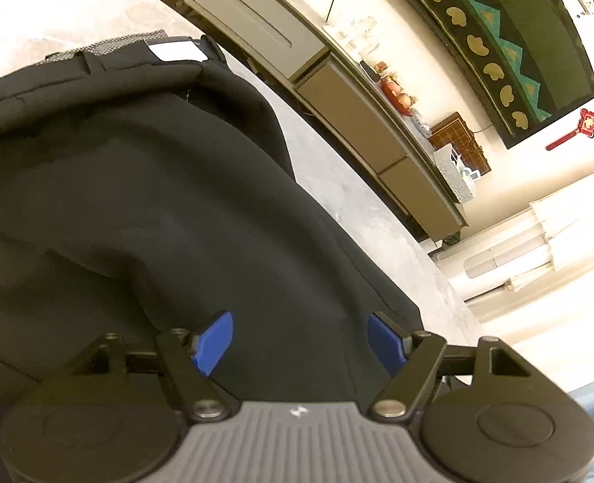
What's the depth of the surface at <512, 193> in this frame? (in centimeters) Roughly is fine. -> It's 171 centimeters away.
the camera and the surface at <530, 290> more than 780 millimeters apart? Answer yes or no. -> Yes
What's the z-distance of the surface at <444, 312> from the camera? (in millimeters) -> It's 532 millimeters away.
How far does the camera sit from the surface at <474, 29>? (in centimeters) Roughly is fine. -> 104 centimeters from the camera.
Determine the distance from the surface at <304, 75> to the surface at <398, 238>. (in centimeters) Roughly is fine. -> My estimate is 102 centimeters.
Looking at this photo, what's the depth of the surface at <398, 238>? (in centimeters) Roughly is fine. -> Somewhere near 51 centimeters.
